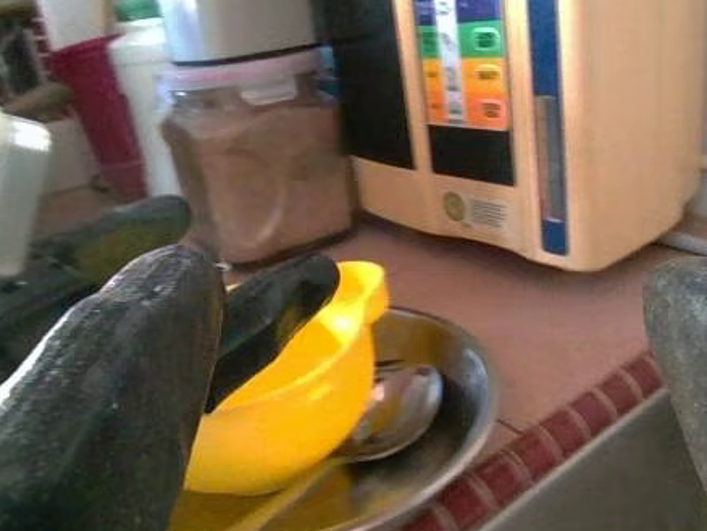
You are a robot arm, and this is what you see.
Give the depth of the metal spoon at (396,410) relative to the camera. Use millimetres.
270 mm.
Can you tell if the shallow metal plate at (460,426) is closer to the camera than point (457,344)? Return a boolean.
True
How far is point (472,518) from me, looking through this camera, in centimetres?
24.9 cm.
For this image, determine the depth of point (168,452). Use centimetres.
7.7 cm.
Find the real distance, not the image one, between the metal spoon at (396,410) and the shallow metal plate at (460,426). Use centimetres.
3.0 cm.
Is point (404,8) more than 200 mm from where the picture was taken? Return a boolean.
True
